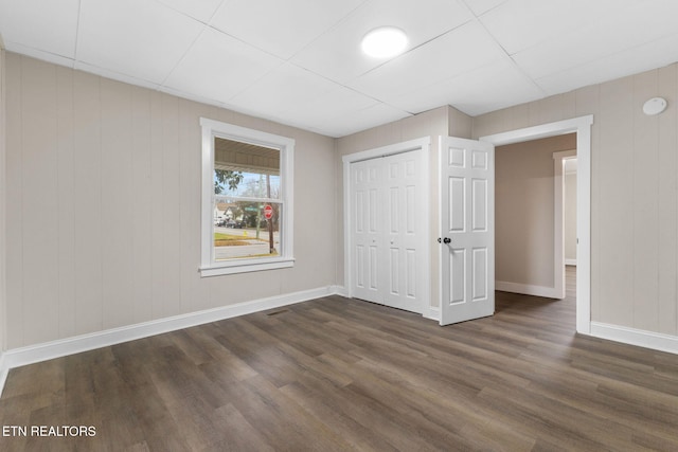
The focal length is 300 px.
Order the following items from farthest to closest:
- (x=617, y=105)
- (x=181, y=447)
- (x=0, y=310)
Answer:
(x=617, y=105) > (x=0, y=310) > (x=181, y=447)

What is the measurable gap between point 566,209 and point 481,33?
8.06 metres

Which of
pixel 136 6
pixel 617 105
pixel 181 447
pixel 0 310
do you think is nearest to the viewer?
pixel 181 447

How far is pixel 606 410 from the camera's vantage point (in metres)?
1.84

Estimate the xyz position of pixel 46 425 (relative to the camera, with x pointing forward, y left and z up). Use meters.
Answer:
(1.74, 1.71, -1.17)

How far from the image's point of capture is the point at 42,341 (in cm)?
254

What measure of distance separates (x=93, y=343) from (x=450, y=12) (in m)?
4.02

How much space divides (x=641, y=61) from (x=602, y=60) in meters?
0.36

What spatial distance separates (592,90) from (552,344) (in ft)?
8.52

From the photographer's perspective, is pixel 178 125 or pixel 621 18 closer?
pixel 621 18

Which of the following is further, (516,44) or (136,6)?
(516,44)

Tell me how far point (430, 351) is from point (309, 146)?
3353 millimetres

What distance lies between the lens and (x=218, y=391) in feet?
6.86

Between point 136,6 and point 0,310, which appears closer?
point 136,6

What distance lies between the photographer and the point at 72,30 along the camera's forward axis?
217 centimetres

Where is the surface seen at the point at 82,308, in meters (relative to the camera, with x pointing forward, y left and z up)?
(2.72, 2.36, -0.76)

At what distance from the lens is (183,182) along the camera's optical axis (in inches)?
133

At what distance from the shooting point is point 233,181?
3.86m

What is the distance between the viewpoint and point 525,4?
6.29 feet

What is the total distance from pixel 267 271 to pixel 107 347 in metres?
1.86

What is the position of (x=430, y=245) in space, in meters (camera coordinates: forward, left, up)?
(3.74, -1.15, -0.24)

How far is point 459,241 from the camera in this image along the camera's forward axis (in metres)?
3.54

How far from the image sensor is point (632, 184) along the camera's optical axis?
9.31 ft
